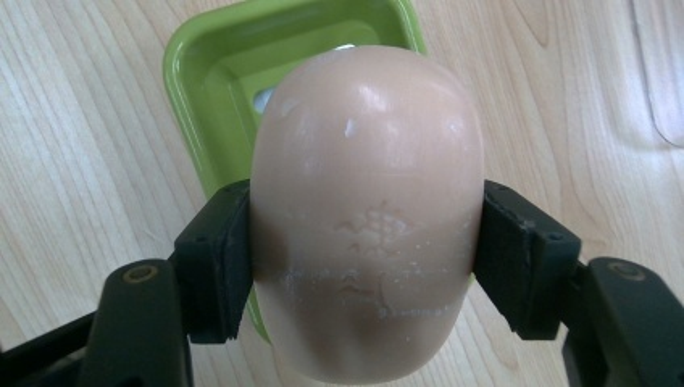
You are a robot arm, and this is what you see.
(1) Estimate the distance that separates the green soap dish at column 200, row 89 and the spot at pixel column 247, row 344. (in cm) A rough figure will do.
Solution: 12 cm.
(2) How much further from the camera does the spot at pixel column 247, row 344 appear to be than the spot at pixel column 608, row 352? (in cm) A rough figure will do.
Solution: 11 cm.
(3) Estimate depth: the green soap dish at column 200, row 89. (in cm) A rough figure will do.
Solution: 13 cm.
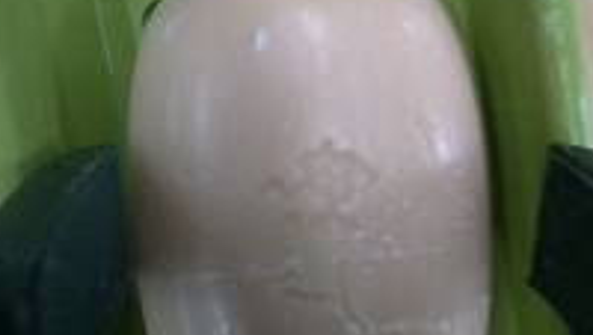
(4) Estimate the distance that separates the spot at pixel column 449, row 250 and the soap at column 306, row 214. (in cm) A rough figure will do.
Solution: 2 cm.
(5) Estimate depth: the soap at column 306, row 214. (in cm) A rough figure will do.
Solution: 8 cm.
